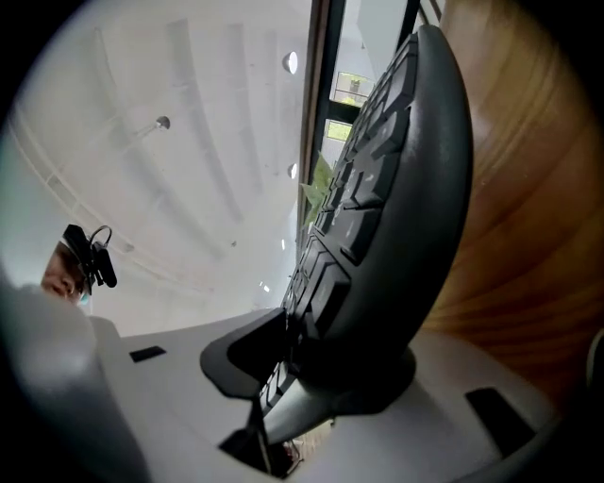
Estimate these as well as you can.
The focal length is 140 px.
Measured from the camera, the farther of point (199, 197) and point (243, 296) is point (243, 296).
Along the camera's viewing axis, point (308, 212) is 77 cm out.
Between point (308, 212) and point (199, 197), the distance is 344 cm.
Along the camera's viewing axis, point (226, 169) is 339 cm out.
